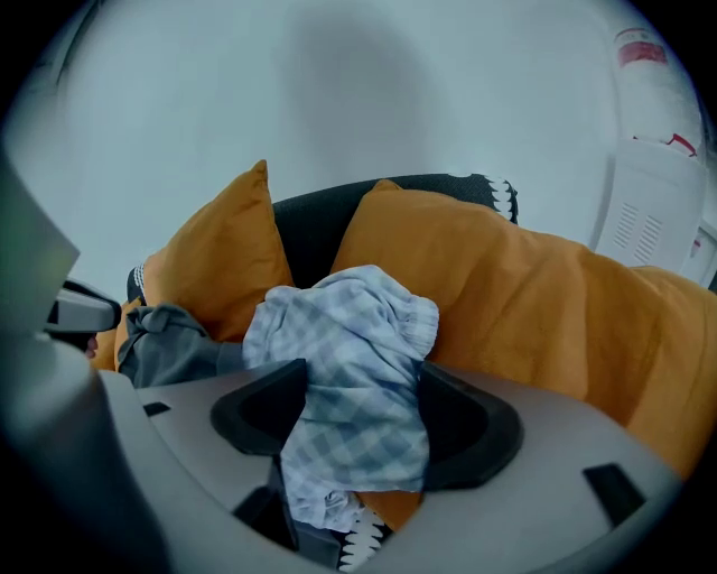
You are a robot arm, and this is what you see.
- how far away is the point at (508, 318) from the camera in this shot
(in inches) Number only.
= 3
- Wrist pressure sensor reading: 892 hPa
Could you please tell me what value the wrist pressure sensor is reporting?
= The wrist pressure sensor is reporting 892 hPa.
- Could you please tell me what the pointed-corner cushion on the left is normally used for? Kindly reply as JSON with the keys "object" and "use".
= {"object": "cushion", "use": "resting or leaning on for comfort"}
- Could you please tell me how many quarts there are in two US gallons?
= Eight quarts
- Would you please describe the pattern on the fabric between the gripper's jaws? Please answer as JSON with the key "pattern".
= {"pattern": "checked"}
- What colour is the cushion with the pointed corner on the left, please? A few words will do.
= Orange-brown
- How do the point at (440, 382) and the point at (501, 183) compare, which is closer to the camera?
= point at (440, 382)
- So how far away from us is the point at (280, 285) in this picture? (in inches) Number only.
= 9
